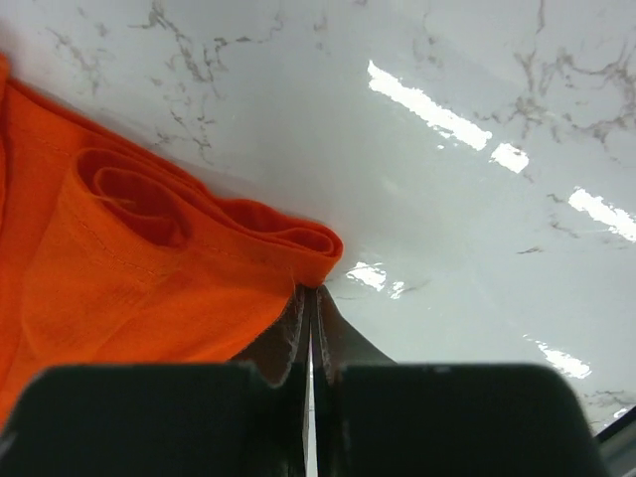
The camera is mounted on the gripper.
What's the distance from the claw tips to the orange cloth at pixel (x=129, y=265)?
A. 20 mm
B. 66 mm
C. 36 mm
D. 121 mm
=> B.
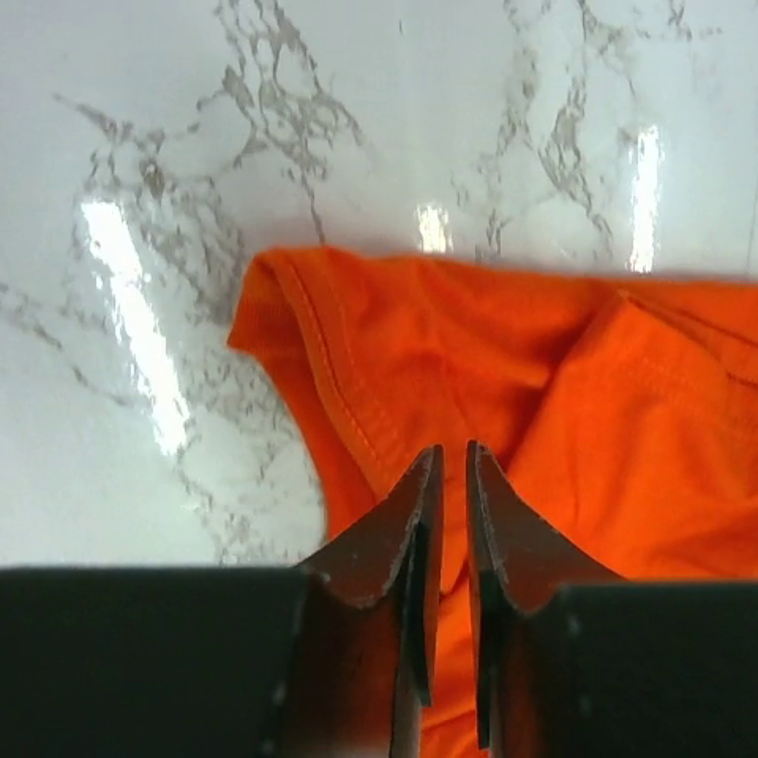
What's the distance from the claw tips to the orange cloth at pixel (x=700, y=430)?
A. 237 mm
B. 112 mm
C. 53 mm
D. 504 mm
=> B.
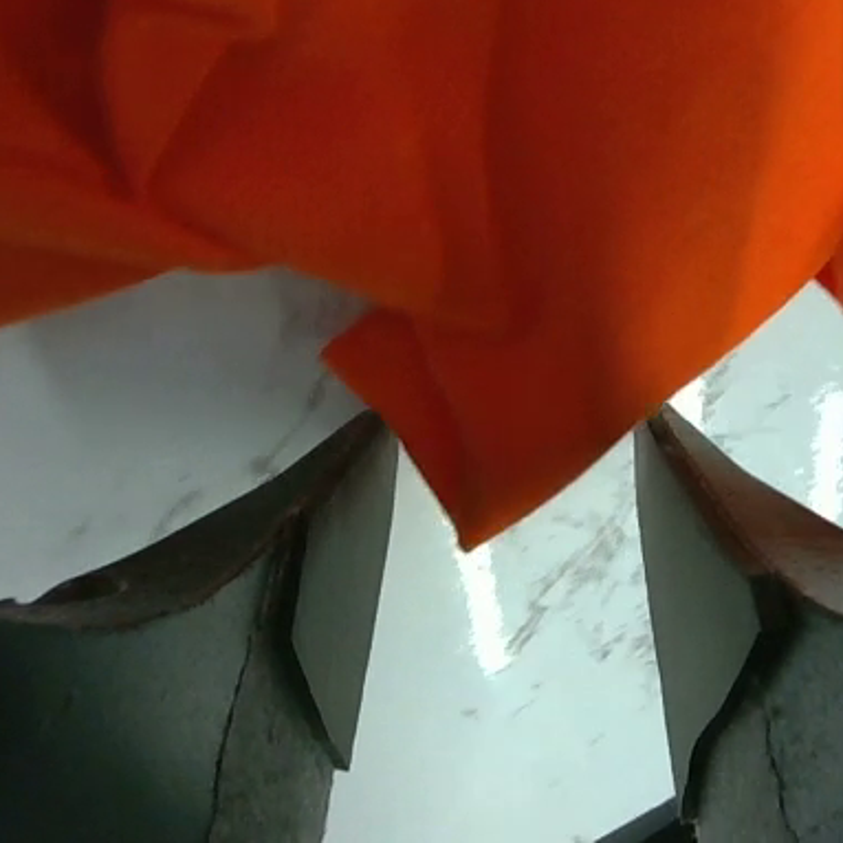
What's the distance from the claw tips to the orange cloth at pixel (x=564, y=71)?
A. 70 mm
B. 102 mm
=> A.
